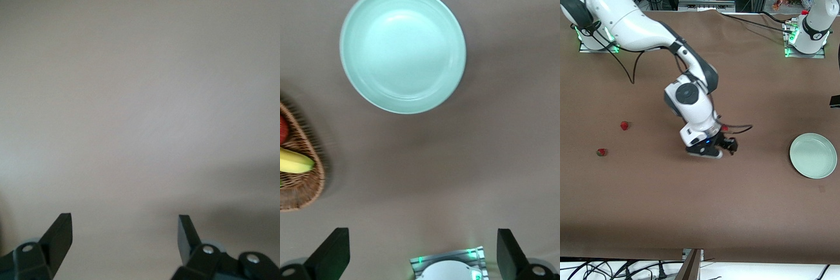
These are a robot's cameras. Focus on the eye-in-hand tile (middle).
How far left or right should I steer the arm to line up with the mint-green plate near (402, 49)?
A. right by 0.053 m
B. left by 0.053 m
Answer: B. left by 0.053 m
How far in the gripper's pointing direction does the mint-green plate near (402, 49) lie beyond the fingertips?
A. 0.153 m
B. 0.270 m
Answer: B. 0.270 m
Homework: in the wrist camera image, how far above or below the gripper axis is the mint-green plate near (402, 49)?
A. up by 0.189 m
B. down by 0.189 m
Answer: A. up by 0.189 m
